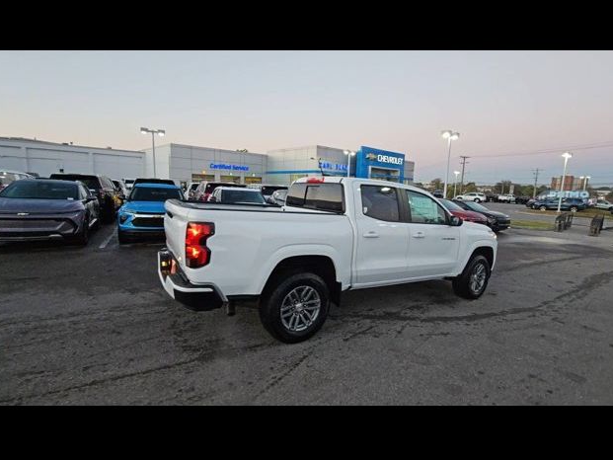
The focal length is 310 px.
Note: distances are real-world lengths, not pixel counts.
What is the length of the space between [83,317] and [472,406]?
454cm

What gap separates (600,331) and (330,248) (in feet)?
13.3

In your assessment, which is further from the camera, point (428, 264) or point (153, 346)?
point (428, 264)

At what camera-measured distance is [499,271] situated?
7576 millimetres

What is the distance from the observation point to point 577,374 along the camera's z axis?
10.3ft

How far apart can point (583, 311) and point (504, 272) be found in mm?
2441

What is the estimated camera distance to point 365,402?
8.57 ft

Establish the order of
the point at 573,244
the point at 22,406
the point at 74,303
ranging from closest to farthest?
the point at 22,406 < the point at 74,303 < the point at 573,244

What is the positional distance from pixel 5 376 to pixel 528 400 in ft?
15.1

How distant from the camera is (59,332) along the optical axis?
3.63 meters

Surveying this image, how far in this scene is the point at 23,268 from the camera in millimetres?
6017

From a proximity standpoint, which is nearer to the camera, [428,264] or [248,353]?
[248,353]

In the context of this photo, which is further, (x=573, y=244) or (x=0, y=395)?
(x=573, y=244)

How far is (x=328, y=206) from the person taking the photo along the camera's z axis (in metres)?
4.37

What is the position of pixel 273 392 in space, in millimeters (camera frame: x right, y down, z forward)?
(-283, 1410, 2705)

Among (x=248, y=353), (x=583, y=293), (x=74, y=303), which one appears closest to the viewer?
(x=248, y=353)

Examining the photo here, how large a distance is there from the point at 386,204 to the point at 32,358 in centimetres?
435

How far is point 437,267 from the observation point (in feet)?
16.0

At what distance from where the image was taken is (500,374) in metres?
3.09

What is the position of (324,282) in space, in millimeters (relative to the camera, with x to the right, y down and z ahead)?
(211, 626, 3682)

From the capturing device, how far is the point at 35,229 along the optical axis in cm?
683

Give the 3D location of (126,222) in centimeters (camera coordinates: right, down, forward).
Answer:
(-466, -19, 807)

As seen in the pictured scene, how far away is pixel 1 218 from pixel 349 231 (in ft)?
24.7
